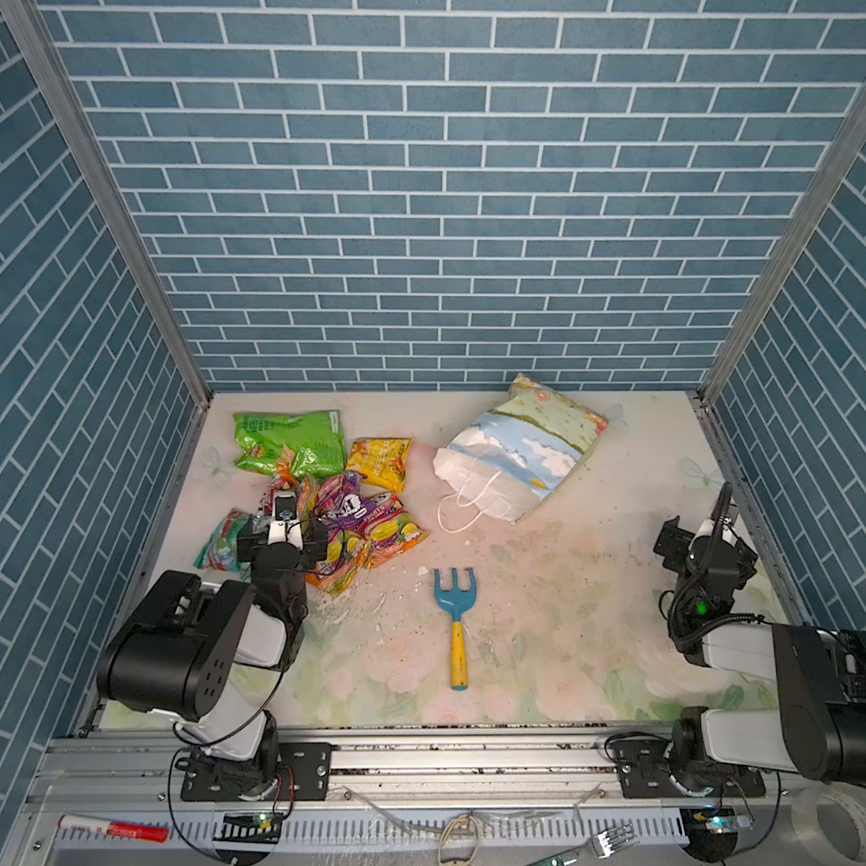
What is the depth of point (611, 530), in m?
1.03
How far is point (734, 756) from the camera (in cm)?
58.8
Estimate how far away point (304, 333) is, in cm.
115.6
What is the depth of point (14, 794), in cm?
71.2
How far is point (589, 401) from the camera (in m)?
1.24
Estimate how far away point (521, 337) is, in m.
1.17
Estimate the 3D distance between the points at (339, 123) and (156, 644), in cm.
78.2
